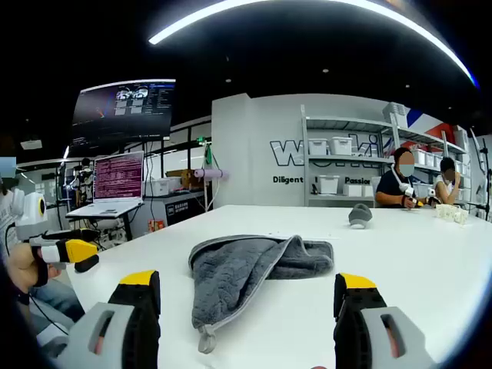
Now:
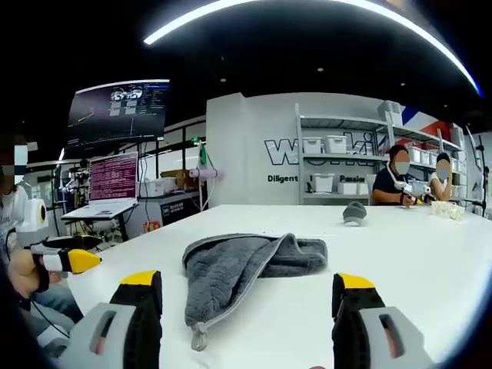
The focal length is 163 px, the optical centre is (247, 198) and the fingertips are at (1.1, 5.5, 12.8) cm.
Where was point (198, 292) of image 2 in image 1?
[205, 294]
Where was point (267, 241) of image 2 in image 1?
[273, 242]
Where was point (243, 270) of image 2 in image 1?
[250, 272]
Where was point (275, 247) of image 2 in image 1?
[282, 249]
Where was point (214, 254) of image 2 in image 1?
[222, 254]
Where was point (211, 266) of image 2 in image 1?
[218, 267]
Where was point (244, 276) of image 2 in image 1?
[252, 278]
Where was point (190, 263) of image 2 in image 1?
[196, 264]
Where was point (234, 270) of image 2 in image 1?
[241, 272]
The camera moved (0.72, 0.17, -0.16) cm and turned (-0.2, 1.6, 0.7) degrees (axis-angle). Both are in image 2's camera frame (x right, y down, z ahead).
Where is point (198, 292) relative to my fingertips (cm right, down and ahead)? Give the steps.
Same point in image 1: (205, 294)
Lens distortion: too large to triangulate
Depth by eye ≈ 21.9 cm
Right of the camera ≈ -7.8 cm
Down from the camera ≈ 15.0 cm
Offset = (right, down, depth) - fingertips = (-7.8, 15.0, 21.9) - (1.1, 5.5, 12.8) = (-8.9, 9.5, 9.1) cm
Would closing now pinch that exact spot? no
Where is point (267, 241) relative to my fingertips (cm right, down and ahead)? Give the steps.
Same point in image 1: (273, 242)
Lens distortion: small
Without the rotation = (273, 242) rotated by (0.2, -1.6, -0.7) degrees = (269, 241)
Disparity in x = 269 - 267 = 2 px, too small to triangulate
Depth by eye ≈ 38.1 cm
Right of the camera ≈ 4.7 cm
Down from the camera ≈ 10.3 cm
Offset = (right, down, depth) - fingertips = (4.7, 10.3, 38.1) - (1.1, 5.5, 12.8) = (3.6, 4.8, 25.3) cm
Would closing now pinch that exact spot? no
